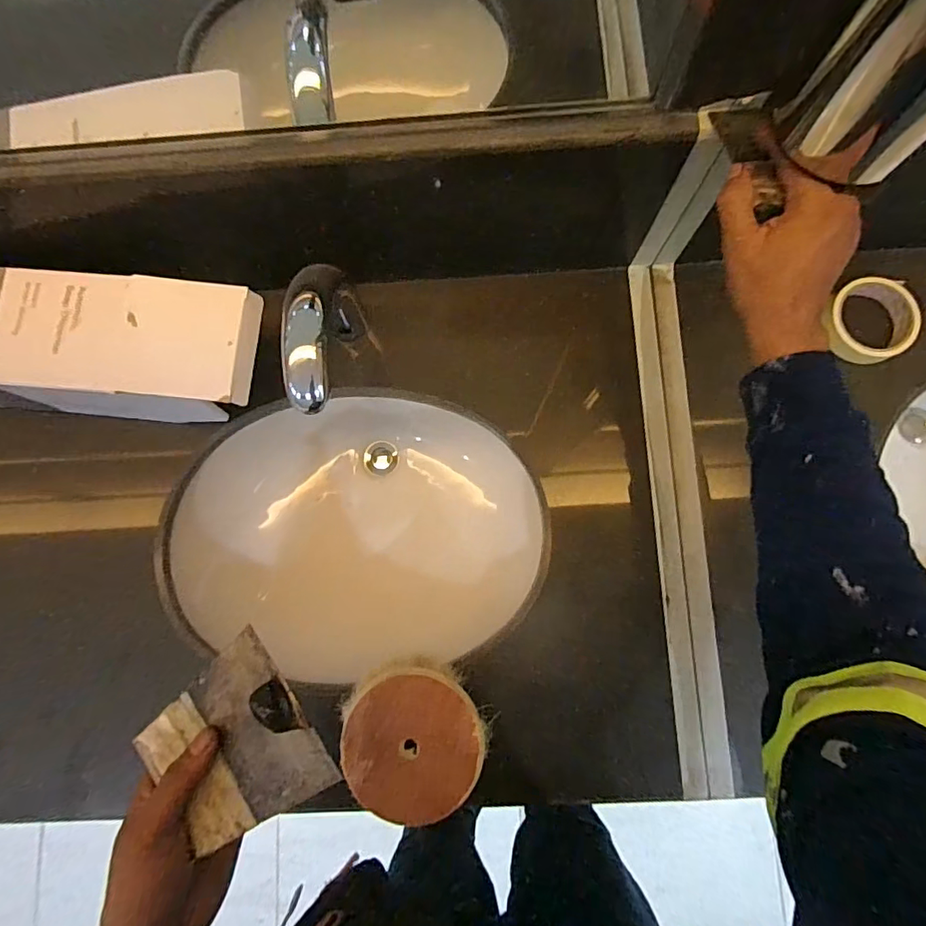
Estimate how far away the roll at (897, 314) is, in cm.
57.2
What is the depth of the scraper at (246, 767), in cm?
32.2
